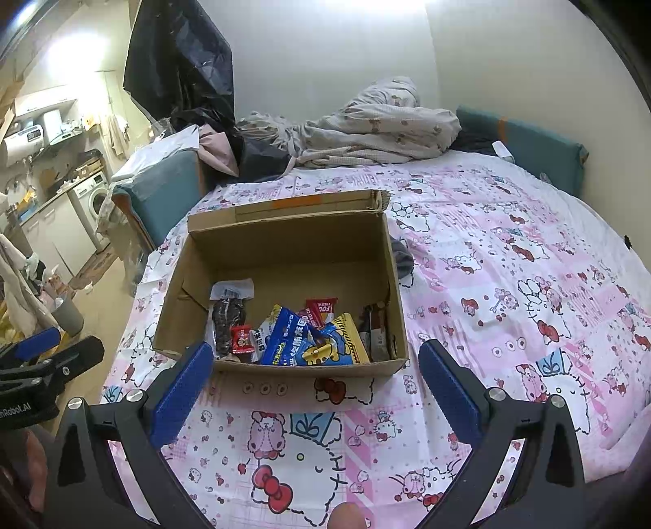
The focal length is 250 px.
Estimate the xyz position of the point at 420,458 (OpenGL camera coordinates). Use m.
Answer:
(0.107, -0.192, -0.187)

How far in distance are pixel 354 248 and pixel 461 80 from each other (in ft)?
5.213

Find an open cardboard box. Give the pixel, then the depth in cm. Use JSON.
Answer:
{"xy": [284, 240], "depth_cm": 35.0}

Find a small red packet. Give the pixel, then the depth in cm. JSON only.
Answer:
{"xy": [240, 339], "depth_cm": 30.9}

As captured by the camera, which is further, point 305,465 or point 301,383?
point 301,383

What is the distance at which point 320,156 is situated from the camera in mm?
977

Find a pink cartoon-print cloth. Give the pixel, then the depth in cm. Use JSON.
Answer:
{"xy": [508, 293], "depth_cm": 30.7}

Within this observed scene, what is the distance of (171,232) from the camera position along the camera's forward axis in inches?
25.66

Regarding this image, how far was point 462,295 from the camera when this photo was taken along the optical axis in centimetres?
33.2

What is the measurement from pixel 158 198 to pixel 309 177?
554 millimetres

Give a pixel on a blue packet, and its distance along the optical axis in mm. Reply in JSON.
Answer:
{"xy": [284, 337], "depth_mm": 280}

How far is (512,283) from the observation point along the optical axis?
321 mm

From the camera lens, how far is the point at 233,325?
1.101 ft

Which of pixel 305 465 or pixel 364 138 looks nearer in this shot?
pixel 305 465

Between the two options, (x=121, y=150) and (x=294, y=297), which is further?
(x=121, y=150)

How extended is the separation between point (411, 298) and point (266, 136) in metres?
1.061

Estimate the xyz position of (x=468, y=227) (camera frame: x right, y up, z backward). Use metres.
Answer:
(0.338, 0.096, -0.475)

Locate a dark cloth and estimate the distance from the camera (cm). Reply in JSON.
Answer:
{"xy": [404, 258], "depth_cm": 39.7}

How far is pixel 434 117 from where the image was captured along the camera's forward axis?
817mm

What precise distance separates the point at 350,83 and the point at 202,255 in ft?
5.145

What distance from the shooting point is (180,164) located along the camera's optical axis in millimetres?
718

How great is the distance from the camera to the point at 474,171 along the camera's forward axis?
2.450 feet
